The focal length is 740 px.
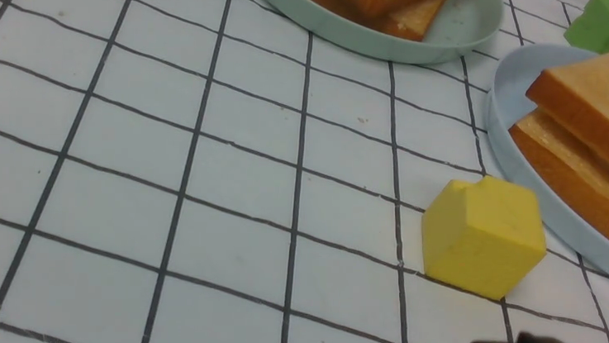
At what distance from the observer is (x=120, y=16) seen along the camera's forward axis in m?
0.352

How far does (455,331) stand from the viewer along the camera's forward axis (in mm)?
296

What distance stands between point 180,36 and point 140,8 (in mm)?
25

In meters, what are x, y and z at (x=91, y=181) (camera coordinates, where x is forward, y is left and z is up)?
(0.271, 0.079, -0.004)

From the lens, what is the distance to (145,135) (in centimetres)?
30.1

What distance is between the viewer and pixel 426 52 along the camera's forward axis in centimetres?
41.6

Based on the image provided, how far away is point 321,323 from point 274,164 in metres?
0.080

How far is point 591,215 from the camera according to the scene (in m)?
0.385

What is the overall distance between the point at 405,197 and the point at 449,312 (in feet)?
0.203

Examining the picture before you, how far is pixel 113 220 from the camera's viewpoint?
0.263 m

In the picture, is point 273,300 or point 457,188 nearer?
point 273,300

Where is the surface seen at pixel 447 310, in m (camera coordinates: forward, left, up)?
(0.302, -0.056, -0.055)

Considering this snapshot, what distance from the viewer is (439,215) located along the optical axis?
1.054ft

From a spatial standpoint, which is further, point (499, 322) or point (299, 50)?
point (299, 50)

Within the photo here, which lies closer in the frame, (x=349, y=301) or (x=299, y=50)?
(x=349, y=301)

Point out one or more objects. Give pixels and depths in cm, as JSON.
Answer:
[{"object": "green plate", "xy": [468, 17], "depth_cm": 49.1}, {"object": "yellow cube", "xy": [482, 237], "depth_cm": 29.5}]

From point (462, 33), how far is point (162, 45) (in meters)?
0.208

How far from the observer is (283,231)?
295 mm
